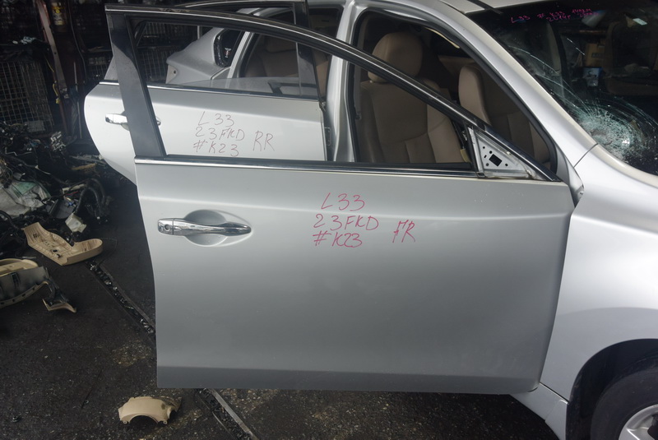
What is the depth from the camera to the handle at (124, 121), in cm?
240.0
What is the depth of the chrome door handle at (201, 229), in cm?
148.3
